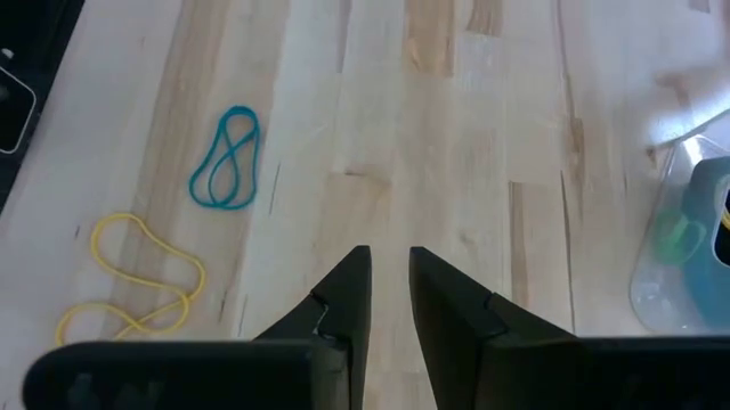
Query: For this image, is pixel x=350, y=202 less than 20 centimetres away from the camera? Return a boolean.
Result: False
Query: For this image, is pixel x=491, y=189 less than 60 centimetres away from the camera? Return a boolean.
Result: True
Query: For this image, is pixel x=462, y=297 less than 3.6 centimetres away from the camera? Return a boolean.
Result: False
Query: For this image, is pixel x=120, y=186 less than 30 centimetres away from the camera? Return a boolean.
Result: True
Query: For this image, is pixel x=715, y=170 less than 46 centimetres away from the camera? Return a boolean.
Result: True
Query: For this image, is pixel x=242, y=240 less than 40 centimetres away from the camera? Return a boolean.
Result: True
